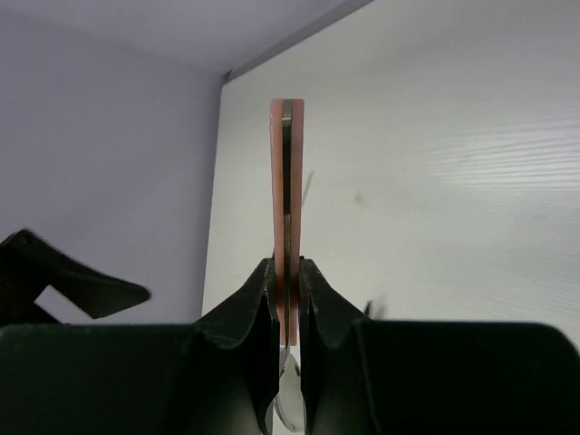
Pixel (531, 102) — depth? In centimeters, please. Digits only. 29.6
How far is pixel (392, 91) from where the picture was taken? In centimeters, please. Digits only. 42.2
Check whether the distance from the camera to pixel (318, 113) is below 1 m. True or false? true
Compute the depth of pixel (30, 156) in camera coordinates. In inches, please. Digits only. 26.4
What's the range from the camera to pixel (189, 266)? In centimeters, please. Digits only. 86.5
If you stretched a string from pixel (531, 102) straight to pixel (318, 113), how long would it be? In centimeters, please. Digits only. 29.4
